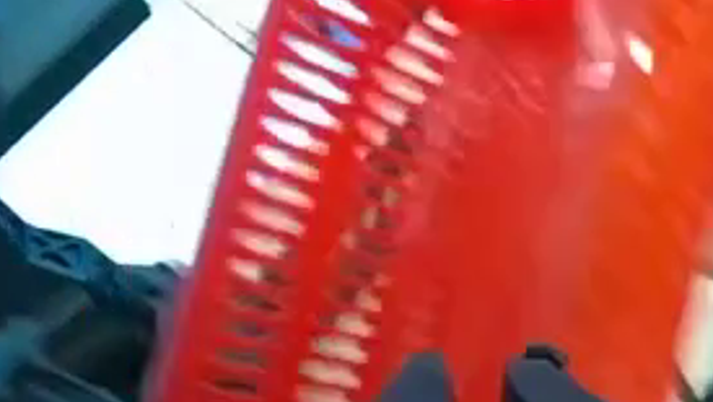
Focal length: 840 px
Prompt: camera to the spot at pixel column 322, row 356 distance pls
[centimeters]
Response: 19.8 centimeters

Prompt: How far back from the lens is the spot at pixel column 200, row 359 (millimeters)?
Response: 186 millimeters

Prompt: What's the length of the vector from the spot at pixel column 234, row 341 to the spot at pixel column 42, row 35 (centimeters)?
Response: 77.8 centimeters

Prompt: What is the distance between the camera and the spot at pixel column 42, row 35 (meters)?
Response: 0.880 meters

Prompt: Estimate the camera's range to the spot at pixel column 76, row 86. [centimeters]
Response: 85.5 centimeters

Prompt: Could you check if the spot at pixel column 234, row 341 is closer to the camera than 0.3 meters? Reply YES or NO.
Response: YES

